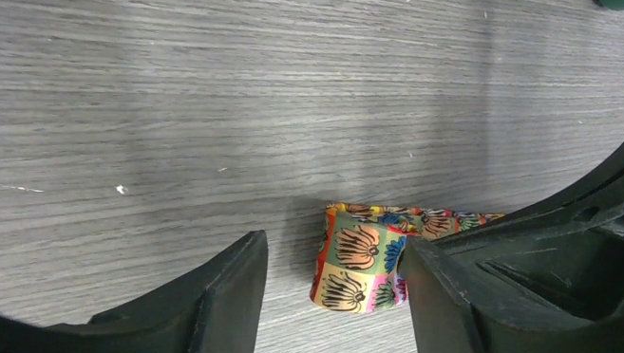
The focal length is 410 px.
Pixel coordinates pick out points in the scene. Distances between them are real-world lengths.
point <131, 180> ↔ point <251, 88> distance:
0.06 m.
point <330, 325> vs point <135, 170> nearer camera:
Point <135, 170>.
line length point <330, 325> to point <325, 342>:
0.01 m.
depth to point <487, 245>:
0.16 m.
